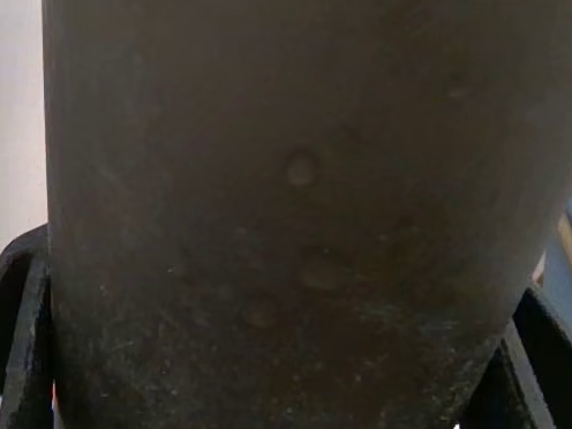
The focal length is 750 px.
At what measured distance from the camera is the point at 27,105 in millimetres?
153

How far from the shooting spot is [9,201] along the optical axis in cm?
15.9

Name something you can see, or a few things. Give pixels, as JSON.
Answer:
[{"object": "cup", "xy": [313, 263]}]

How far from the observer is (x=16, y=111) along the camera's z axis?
148mm

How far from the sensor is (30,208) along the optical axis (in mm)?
172
